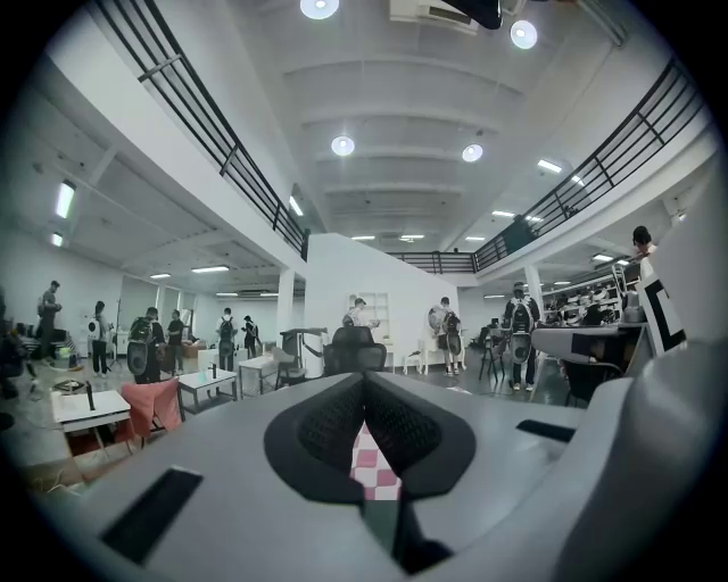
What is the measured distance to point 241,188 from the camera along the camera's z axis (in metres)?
2.16

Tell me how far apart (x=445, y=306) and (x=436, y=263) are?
9.342 feet

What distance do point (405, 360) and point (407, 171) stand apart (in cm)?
642.3

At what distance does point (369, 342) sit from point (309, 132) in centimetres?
594.7

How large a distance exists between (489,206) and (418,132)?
4048mm

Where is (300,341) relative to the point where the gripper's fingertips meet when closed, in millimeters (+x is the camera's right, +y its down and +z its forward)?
(-1099, 901, 2816)

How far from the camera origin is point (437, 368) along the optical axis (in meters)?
3.96

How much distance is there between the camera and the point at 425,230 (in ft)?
30.58

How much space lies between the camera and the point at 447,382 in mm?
2953

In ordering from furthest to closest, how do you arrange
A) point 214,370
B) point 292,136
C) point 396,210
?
point 396,210 > point 292,136 > point 214,370

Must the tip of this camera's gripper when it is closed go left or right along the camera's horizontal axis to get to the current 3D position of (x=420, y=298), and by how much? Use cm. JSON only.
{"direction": "right", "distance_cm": 153.4}

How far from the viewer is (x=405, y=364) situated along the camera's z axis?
150.23 inches

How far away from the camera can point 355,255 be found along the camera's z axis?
4713 mm

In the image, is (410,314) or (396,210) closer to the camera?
(410,314)

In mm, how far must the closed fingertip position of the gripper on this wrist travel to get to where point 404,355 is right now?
4417

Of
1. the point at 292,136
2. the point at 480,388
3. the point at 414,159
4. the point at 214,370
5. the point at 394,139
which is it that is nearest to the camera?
the point at 214,370

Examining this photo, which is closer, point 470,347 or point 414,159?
point 414,159

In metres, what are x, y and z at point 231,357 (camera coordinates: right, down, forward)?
(-3.790, 2.014, 4.125)

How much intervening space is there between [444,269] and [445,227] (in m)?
4.04

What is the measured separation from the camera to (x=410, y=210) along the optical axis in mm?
7775

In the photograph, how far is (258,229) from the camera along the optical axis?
8.100ft

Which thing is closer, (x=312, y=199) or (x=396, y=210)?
(x=312, y=199)

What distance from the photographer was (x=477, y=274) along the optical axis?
234.28 inches

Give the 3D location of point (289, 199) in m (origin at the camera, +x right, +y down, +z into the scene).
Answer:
(-1.967, -2.435, 4.196)

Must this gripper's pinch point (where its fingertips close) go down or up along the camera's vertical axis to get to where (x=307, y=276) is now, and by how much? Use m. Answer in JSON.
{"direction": "up", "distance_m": 0.380}

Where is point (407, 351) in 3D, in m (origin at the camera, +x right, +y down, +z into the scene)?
(1.154, 1.591, 4.100)

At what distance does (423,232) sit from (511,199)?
16.162 feet
